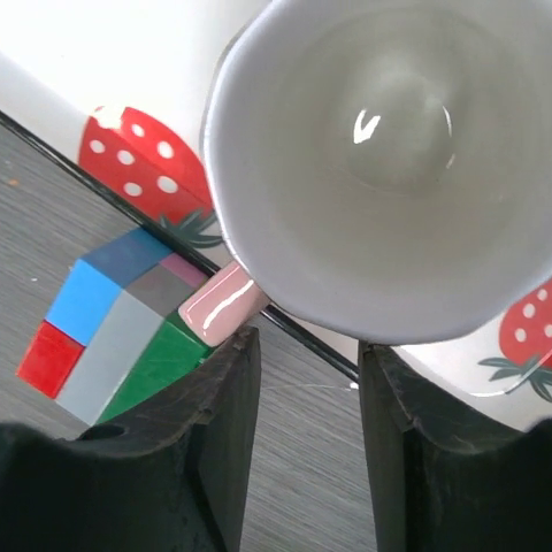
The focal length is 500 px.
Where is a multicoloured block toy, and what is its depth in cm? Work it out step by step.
Location: (114, 347)
Endpoints: (70, 412), (178, 255)
Size in the image = sqrt((178 - 70)^2 + (412 - 255)^2) = 191 px
Physical size ≈ 7.9 cm
Depth = focal length * physical size / size in the image = 500 * 7.9 / 191 = 20.7 cm
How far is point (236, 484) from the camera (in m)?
0.11
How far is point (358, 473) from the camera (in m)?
0.27
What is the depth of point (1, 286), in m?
0.26
